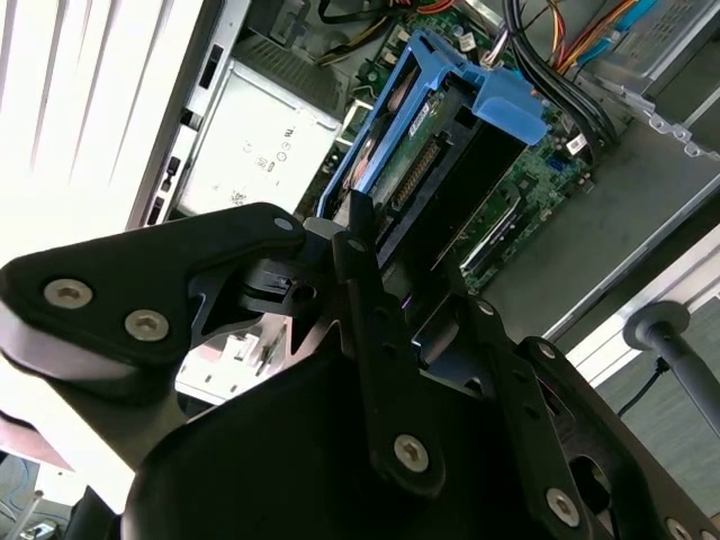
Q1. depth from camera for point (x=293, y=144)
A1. 29.8 cm or so.

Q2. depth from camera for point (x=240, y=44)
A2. 29.3 cm or so.

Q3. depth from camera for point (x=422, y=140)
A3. 13.2 cm or so.

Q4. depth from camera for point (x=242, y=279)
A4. 10.4 cm or so.

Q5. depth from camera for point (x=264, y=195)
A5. 31.8 cm or so.

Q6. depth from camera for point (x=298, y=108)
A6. 28.4 cm or so.

